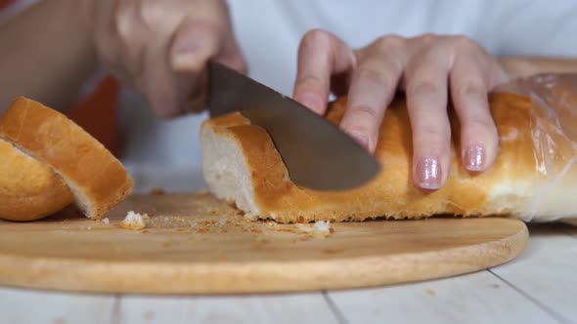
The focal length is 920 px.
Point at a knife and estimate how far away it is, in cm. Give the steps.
Location: (292, 132)
Edges: (208, 73), (367, 181)
Apparent size = √((367 − 208)² + (181 − 73)²) = 192 px
Real size ≈ 10.5 cm
Depth = focal length × real size ÷ apparent size = 920 × 10.5 ÷ 192 = 50.3 cm
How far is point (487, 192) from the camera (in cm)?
53.6
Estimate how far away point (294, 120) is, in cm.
50.5
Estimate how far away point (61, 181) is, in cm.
49.8
